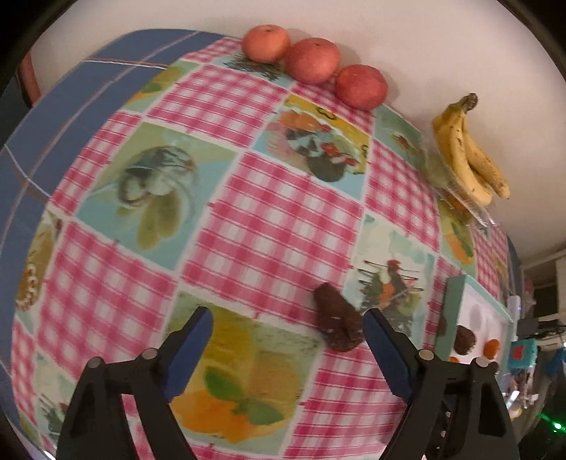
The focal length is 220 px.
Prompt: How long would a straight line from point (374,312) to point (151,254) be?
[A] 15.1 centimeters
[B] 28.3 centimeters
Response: [A] 15.1 centimeters

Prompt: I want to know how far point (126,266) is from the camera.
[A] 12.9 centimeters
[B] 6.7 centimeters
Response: [A] 12.9 centimeters

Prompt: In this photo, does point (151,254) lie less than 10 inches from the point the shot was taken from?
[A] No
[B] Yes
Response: [B] Yes

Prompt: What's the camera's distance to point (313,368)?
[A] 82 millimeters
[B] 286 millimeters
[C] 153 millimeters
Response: [C] 153 millimeters

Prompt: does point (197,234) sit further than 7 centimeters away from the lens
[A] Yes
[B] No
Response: [A] Yes

